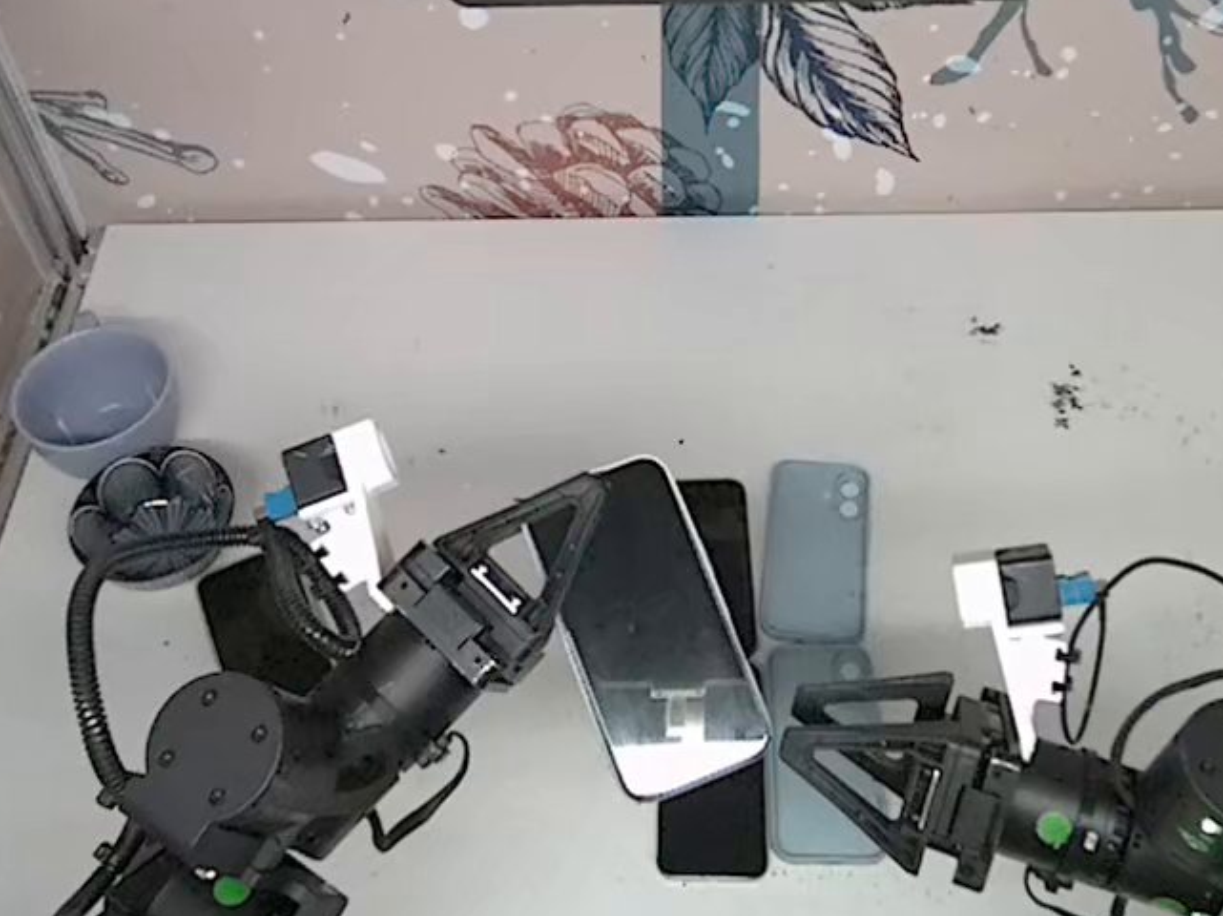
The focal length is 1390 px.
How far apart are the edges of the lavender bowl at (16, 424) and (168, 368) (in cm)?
11.8
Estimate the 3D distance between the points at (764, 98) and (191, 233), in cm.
54.0
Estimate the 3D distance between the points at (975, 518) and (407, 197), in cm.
58.9
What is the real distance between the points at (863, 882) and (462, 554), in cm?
40.6
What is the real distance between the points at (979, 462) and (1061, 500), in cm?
6.8
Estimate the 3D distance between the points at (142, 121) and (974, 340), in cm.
74.5
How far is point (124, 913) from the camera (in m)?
0.574
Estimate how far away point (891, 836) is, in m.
0.613
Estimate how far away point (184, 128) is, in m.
1.225
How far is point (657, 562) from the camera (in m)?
0.648
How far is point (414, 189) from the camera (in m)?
1.272
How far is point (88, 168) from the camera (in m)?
1.242
